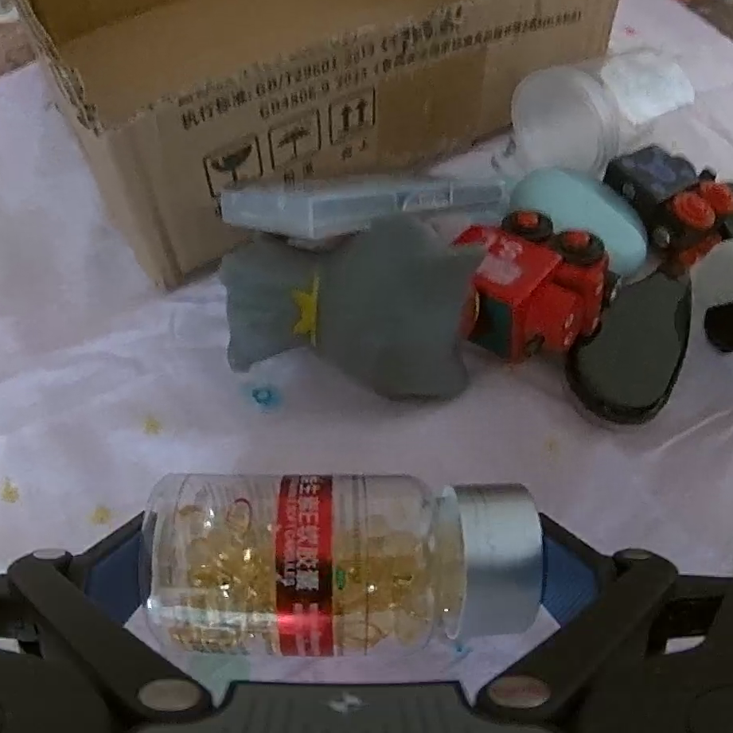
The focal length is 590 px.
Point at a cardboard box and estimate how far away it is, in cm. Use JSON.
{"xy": [220, 91], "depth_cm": 16.0}
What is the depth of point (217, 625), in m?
0.12
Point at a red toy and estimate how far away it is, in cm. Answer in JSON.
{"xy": [543, 288], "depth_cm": 17.8}
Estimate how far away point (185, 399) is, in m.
0.19
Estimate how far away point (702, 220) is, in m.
0.20
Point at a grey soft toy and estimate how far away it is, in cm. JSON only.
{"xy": [380, 306], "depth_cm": 16.3}
